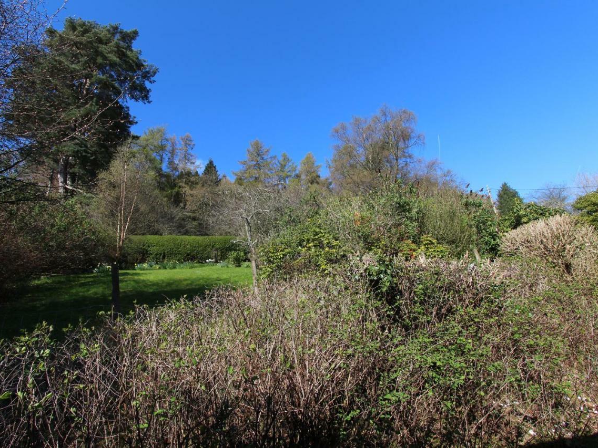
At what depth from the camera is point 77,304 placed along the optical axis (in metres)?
6.51

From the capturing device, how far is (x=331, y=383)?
2.35 meters

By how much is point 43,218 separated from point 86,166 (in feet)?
30.4

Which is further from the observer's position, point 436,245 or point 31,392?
point 436,245

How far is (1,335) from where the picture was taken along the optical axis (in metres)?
4.05

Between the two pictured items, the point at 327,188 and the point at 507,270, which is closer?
the point at 507,270

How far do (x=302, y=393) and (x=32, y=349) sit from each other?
1.84 m

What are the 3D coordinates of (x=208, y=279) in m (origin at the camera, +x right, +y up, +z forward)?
(-3.03, -1.83, 10.56)

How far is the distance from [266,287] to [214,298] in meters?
0.81

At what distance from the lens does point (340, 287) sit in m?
4.13

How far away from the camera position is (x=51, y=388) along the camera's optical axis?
1.76 metres

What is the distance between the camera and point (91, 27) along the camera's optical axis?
52.5ft

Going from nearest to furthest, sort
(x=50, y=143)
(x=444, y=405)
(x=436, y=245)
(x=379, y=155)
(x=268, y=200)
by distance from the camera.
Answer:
1. (x=444, y=405)
2. (x=50, y=143)
3. (x=436, y=245)
4. (x=268, y=200)
5. (x=379, y=155)

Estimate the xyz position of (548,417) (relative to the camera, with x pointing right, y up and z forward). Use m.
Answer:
(2.17, -1.69, 2.92)

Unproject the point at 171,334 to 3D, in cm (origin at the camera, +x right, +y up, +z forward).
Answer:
(-109, -95, 271)

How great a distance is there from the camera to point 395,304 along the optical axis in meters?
3.93

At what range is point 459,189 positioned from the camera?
13939mm

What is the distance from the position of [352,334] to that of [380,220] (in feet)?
20.2

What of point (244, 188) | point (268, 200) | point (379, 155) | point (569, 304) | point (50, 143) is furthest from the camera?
point (379, 155)

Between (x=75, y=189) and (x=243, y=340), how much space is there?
461 centimetres

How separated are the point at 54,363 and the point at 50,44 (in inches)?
176

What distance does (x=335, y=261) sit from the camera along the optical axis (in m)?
6.69

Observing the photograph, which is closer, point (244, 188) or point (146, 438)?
point (146, 438)
